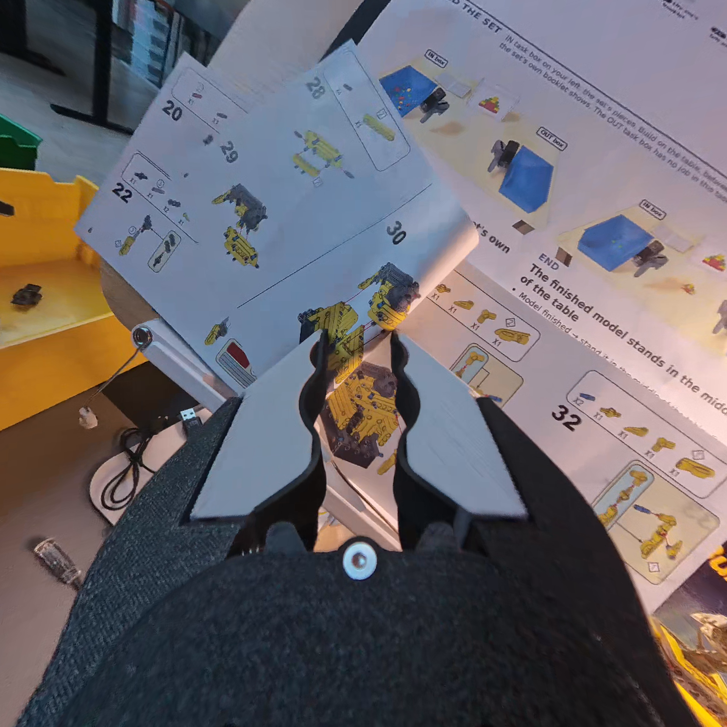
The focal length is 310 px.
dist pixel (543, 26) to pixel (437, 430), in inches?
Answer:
They're about 9 inches apart.
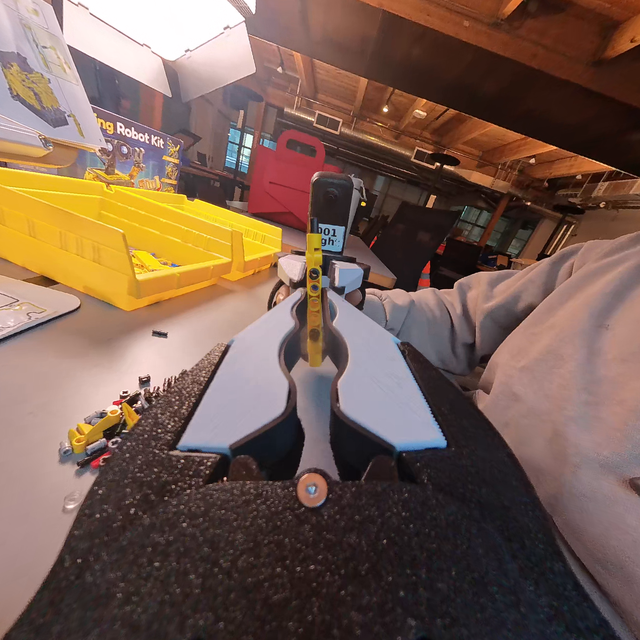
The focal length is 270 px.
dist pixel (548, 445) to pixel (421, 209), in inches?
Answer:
They're about 51 inches apart.
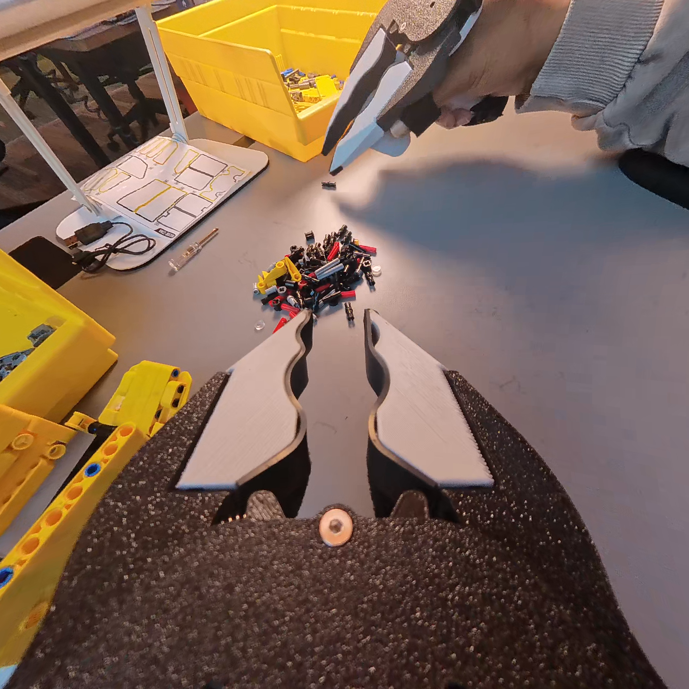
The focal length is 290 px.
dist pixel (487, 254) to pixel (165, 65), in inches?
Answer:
They're about 15 inches apart.
